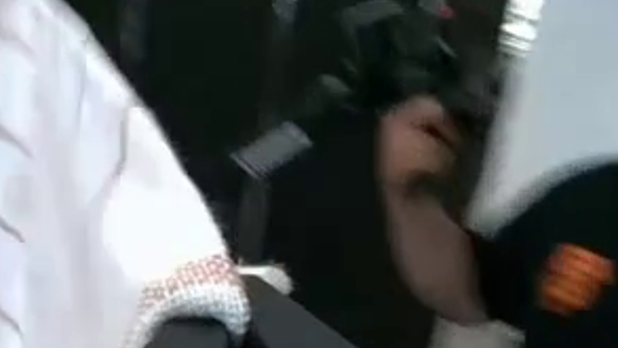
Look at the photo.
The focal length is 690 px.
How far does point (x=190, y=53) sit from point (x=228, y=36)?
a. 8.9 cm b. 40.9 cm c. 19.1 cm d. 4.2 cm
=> a.
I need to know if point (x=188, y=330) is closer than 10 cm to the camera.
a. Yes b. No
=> a.
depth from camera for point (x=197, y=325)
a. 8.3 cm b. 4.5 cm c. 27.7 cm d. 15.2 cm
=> a.
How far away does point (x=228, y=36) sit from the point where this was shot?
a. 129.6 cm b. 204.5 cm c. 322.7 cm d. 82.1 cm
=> a.
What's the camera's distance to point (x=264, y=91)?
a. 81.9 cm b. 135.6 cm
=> b.
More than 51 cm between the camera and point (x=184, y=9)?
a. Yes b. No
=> a.
